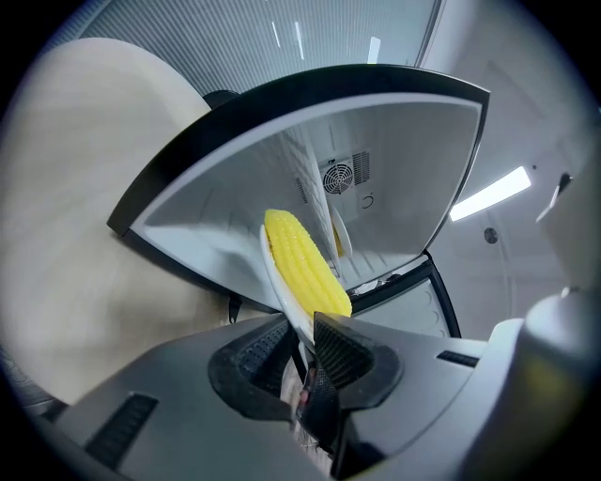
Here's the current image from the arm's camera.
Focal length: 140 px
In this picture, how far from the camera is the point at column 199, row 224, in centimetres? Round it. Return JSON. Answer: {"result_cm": 17}
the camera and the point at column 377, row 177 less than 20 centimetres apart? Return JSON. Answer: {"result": false}
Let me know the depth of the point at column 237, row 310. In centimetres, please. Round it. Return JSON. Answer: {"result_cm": 22}
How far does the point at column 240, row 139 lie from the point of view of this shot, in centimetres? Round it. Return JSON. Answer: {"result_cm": 7}
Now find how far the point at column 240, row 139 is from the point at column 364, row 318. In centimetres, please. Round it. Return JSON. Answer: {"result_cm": 39}
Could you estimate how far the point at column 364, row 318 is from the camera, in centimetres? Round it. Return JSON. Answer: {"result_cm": 31}
